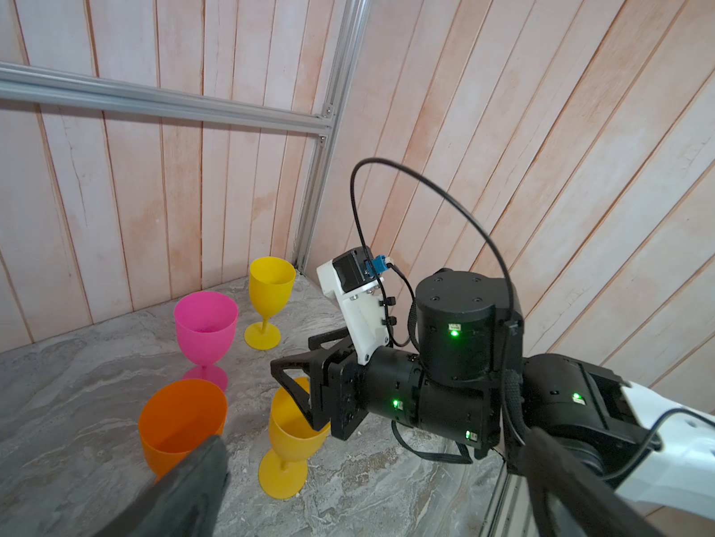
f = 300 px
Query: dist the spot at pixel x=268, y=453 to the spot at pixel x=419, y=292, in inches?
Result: 15.4 inches.
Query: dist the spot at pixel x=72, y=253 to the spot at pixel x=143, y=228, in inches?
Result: 4.1 inches.
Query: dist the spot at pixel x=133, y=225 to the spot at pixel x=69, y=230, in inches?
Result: 3.3 inches.
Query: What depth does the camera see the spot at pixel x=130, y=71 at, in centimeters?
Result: 46.5 centimeters.
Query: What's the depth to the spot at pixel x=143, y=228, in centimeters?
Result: 58.5 centimeters.
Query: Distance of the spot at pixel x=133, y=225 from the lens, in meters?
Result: 0.569 meters.
